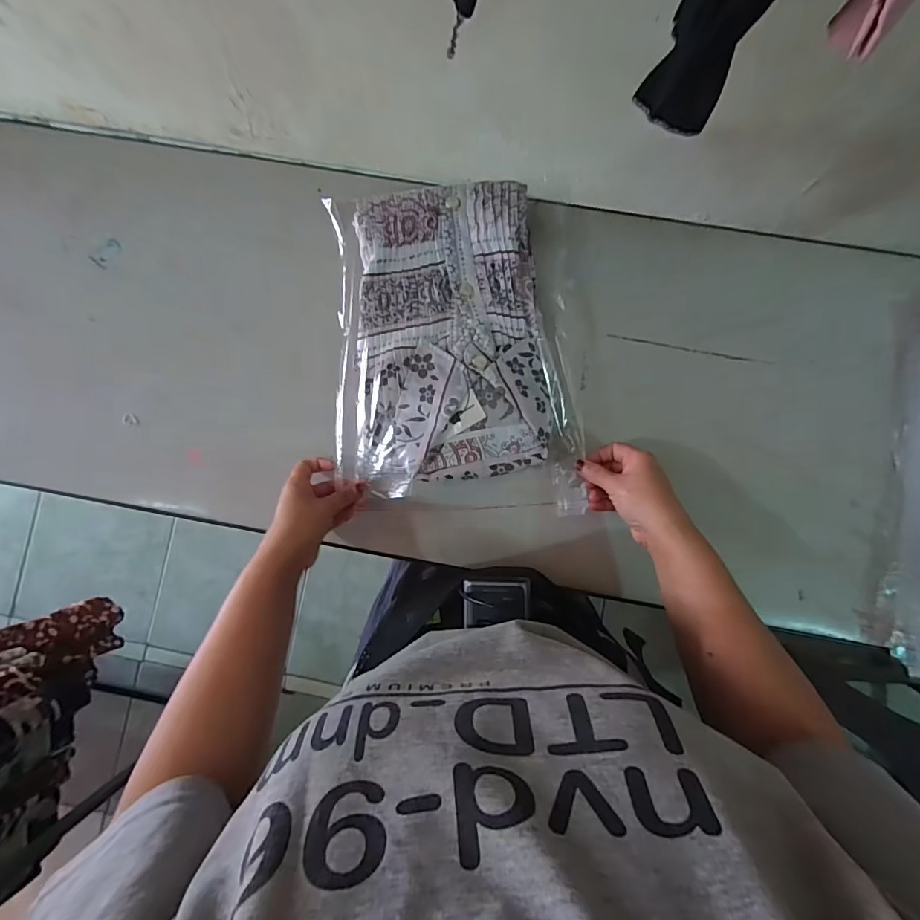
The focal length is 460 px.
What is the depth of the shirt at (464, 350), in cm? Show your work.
Endpoints: (444, 186), (458, 479)
Physical span ≈ 32.0 cm
Span in the image = sqrt((458 - 444)^2 + (479 - 186)^2) = 293 px
Depth = focal length * physical span / span in the image = 460 * 32.0 / 293 = 50.2 cm
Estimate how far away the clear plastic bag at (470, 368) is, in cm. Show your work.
Endpoints: (460, 184), (460, 482)
Physical span ≈ 33.3 cm
Span in the image = 482 - 184 = 298 px
Depth = focal length * physical span / span in the image = 460 * 33.3 / 298 = 51.4 cm
